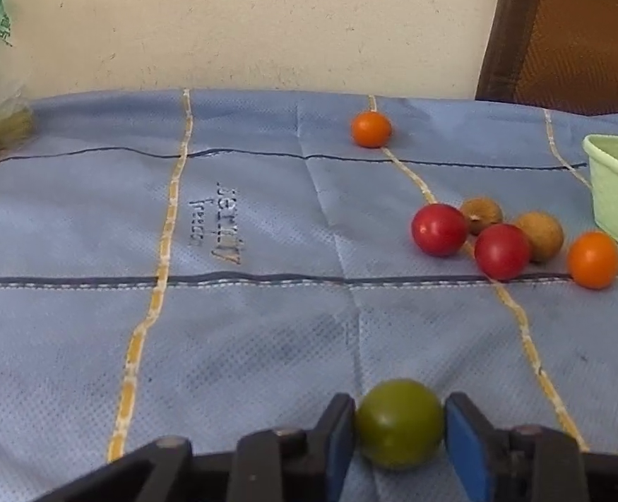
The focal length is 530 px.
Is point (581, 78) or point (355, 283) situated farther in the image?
point (581, 78)

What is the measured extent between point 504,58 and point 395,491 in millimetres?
411

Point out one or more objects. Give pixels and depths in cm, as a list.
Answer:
- blue cloth (41, 293): 21.7 cm
- small green fruit (398, 423): 14.0 cm

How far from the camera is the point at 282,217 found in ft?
0.936

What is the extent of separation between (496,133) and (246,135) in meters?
0.214

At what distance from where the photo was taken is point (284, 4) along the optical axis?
41.4cm

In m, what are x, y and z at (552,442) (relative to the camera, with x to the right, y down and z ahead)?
(0.046, 0.037, 0.090)

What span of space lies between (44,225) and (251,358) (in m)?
0.155

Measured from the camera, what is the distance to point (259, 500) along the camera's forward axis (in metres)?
0.075

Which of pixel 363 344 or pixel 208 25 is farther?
pixel 208 25

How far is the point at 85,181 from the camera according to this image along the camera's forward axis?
1.037ft

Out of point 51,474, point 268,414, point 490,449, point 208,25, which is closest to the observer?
point 490,449

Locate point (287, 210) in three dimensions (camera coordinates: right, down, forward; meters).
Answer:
(-0.012, -0.022, 0.292)

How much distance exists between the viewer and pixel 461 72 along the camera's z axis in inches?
18.04

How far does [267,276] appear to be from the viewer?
0.238 m

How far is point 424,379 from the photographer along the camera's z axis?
0.187 metres

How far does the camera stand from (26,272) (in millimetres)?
229

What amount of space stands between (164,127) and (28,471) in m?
0.320
